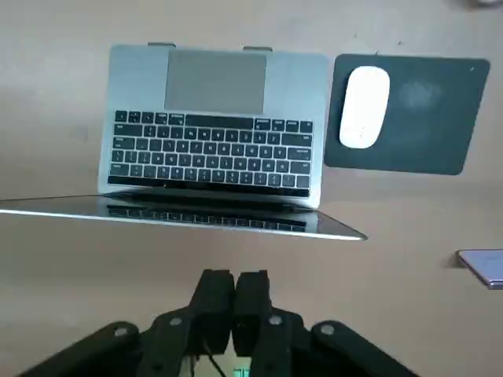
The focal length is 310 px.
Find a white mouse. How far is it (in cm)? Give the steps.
Pixel: (367, 92)
Endpoints: (357, 148), (372, 67)
Apparent span = √((372 − 357)² + (148 − 67)²) = 82 px
True span ≈ 11.1 cm
Depth = focal length × true span / apparent span = 310 × 11.1 / 82 = 42.0 cm
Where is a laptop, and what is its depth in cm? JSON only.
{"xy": [214, 133], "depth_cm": 41.2}
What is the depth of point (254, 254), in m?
0.54
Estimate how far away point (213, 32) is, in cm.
43.1
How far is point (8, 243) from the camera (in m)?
0.58
